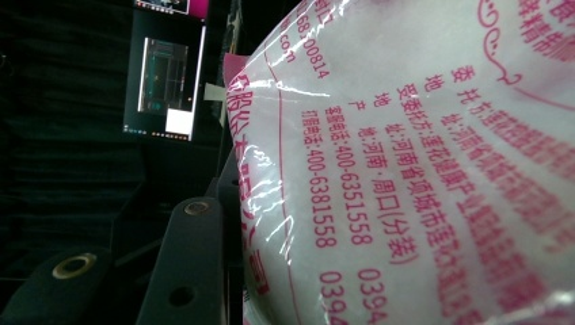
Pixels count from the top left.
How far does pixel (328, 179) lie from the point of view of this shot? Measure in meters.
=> 0.075
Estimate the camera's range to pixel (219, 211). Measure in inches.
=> 3.0
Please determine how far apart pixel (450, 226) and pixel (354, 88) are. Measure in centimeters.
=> 5.2
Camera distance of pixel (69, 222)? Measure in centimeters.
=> 213.3
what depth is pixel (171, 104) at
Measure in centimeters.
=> 174.1
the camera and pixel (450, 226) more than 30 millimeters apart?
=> yes
